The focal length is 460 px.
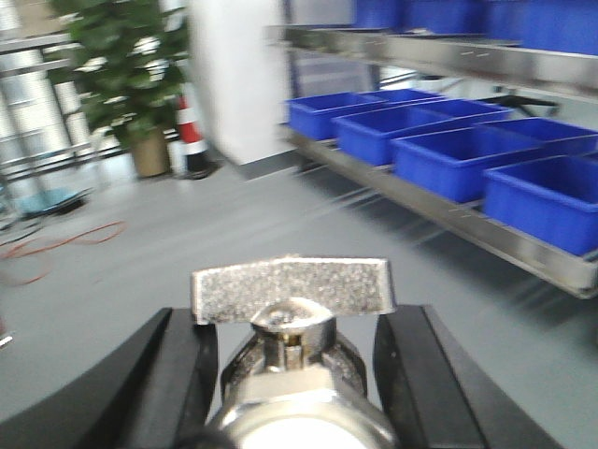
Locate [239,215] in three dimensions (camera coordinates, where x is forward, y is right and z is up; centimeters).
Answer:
(249.5, -27.2, -6.4)

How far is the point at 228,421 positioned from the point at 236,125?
257.1 cm

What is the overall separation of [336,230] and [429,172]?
2.263 ft

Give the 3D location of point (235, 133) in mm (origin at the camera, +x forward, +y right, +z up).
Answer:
(2626, -307, 403)

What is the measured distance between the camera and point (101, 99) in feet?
8.422

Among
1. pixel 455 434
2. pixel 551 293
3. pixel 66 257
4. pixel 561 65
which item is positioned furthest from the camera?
pixel 66 257

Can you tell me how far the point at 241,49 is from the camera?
8.080 feet

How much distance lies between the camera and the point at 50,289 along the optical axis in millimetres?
2057

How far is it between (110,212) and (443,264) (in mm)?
1815

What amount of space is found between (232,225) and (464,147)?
1188mm

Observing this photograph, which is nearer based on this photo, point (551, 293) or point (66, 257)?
point (551, 293)

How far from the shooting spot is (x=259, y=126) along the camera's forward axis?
2.655 metres

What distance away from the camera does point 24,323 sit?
1.877 meters

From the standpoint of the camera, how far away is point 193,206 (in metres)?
2.642

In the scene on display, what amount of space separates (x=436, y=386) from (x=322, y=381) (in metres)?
0.024

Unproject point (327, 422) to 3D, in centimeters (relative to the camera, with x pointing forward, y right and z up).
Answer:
(9.2, 0.8, -4.4)

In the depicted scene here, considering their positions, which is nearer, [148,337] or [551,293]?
[148,337]

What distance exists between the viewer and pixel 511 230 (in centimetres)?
142.3

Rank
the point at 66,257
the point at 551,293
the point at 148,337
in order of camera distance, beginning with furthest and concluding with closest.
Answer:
the point at 66,257
the point at 551,293
the point at 148,337

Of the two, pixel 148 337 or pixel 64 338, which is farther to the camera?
pixel 64 338

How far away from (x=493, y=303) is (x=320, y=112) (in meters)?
1.129

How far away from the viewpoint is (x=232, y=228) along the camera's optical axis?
2385 millimetres

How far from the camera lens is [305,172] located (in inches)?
109.63
